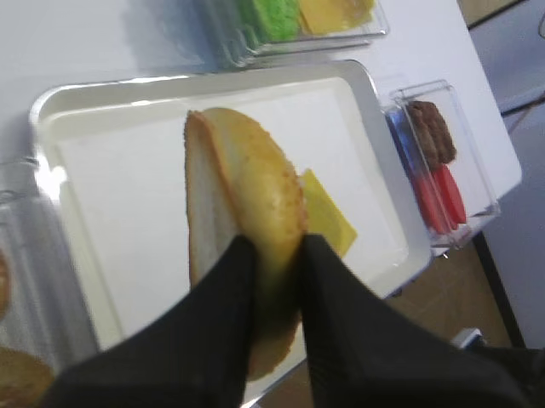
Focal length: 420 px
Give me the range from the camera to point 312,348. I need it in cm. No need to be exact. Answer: 10 cm
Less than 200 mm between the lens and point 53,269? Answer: No
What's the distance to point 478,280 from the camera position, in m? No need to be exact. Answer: 1.91 m
